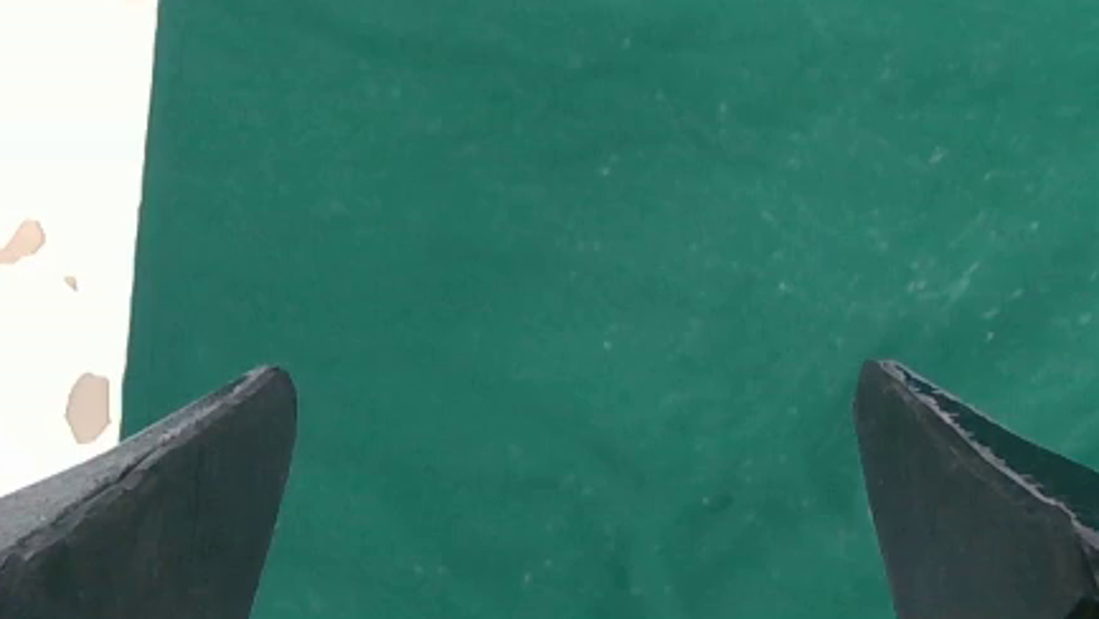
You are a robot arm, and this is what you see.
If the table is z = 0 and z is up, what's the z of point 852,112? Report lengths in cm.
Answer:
0.0 cm
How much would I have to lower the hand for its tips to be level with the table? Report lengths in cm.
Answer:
12.5 cm
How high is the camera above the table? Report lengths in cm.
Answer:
27.3 cm
